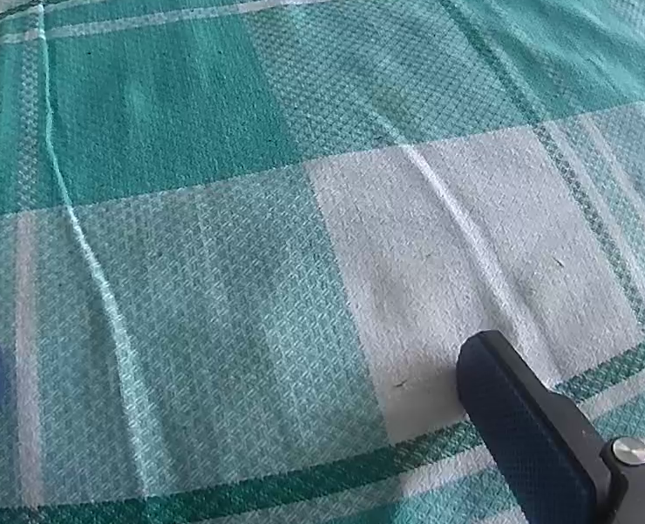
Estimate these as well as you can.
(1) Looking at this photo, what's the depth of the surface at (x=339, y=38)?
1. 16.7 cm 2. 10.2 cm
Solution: 1
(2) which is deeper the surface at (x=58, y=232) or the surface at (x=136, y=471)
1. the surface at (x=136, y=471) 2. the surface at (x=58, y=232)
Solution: 2
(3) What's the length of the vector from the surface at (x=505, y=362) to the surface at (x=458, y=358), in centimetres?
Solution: 1.7 cm
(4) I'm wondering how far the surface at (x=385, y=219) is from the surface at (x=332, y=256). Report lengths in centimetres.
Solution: 1.7 cm
